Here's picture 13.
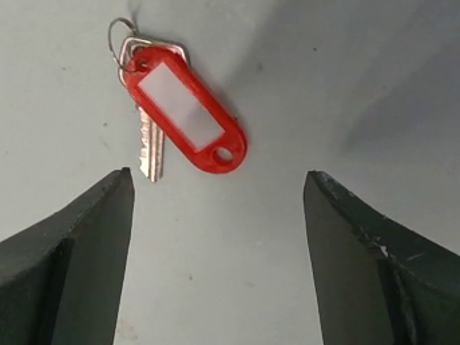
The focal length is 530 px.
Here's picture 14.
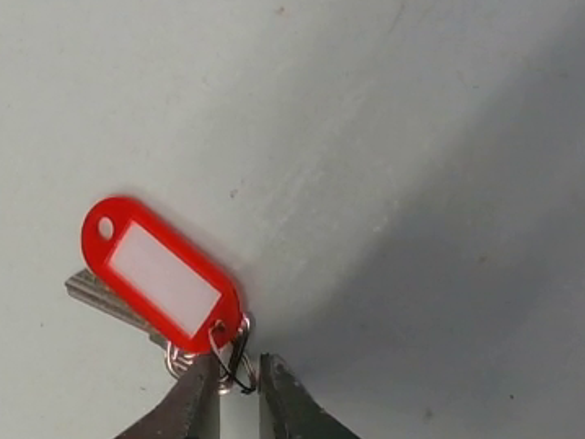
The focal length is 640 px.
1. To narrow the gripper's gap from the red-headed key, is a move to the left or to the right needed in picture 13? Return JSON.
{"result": "left"}
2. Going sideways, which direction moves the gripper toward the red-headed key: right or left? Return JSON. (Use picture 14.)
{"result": "left"}
